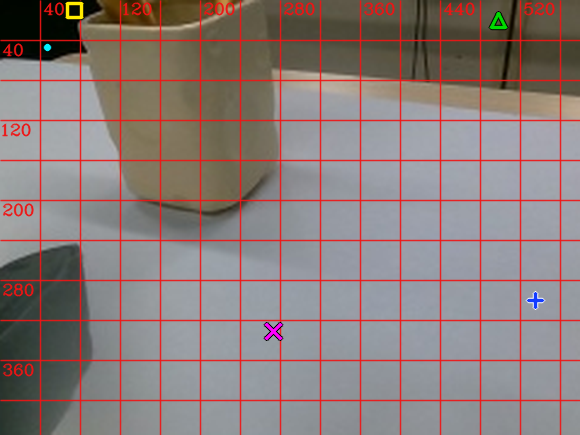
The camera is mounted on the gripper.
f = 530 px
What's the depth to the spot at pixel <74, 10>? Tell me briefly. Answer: 129.3 cm, roughly.
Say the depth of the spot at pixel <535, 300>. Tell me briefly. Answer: 23.1 cm, roughly.
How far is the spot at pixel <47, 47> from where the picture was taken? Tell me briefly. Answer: Estimated at 125.9 cm.
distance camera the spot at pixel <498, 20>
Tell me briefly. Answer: It's roughly 137.1 cm from the lens.
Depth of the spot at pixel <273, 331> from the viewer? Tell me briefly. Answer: Estimated at 23.0 cm.
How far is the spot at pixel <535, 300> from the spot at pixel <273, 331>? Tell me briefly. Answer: Just about 11.6 cm.
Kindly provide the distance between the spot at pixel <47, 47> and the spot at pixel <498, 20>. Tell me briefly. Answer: That's roughly 113.0 cm.
